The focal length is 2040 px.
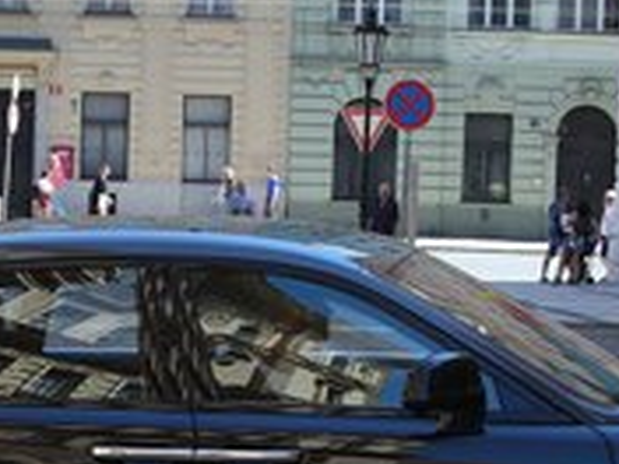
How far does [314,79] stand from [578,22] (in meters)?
7.15

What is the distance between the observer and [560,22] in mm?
54460

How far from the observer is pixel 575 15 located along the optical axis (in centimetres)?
5450

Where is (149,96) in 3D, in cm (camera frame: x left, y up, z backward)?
(416, 352, -5284)

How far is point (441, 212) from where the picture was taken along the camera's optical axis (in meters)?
54.1

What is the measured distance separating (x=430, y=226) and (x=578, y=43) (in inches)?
243

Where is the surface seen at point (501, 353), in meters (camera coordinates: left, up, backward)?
(-0.49, -0.31, -5.34)

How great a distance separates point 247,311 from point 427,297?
0.48 metres

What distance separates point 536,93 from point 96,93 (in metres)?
11.5

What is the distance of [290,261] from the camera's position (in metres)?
5.46

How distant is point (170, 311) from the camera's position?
5402mm

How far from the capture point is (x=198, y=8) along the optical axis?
53201 millimetres

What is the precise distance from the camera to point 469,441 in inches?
203

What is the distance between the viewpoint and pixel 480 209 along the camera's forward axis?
178ft

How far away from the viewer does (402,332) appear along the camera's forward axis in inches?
210

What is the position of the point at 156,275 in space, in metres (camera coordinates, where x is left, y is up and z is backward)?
(0.41, -0.12, -5.45)
